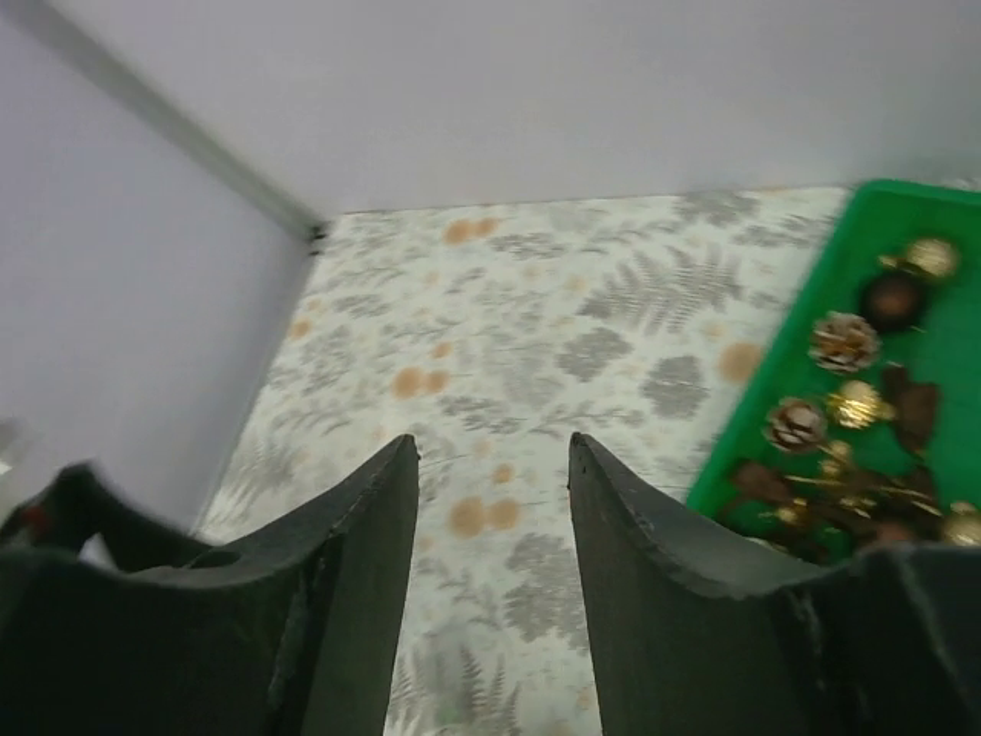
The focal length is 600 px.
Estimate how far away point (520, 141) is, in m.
0.609
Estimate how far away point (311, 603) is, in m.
0.069
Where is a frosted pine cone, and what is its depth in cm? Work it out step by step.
Position in the image: (843, 338)
Edges: (840, 374), (849, 314)
Apparent size = √((849 − 840)² + (374 − 314)²) = 61 px
Actual size ≈ 4.5 cm
Depth = focal length × actual size / apparent size = 600 × 4.5 / 61 = 44.3 cm
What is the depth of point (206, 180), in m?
0.794
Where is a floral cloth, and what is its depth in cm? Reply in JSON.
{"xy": [482, 330], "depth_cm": 66.4}
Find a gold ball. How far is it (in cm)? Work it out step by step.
Position in the image: (931, 256)
Edges: (923, 271), (943, 240)
Apparent size = √((943 − 923)² + (271 − 240)²) = 37 px
Actual size ≈ 2.8 cm
Depth = focal length × actual size / apparent size = 600 × 2.8 / 37 = 45.4 cm
